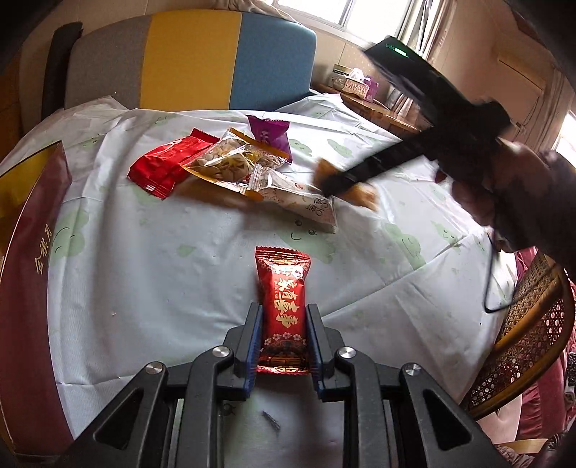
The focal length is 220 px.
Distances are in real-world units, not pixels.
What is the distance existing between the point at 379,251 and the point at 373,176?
3.39 inches

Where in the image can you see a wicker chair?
(529,342)

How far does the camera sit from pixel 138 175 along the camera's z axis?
0.554 feet

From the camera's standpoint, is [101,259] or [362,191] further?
[362,191]

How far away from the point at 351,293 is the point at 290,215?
84mm

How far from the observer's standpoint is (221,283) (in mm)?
132

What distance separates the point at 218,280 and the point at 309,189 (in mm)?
115

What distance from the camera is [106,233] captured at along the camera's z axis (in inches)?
5.13

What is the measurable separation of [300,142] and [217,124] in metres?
0.13

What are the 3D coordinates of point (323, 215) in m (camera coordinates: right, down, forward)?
(0.035, -0.031, 0.191)

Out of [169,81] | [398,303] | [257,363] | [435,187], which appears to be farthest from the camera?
[169,81]

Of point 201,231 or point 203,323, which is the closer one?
point 203,323

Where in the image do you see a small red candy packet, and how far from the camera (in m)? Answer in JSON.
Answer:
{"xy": [283, 306], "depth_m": 0.114}

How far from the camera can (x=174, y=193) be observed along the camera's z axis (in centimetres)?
17.2

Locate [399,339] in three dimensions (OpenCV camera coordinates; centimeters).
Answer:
(8.4, 6.4, 13.4)

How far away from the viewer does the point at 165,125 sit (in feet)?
0.79

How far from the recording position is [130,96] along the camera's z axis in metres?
0.53

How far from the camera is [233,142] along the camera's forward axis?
0.22m

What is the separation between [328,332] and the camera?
0.09 meters
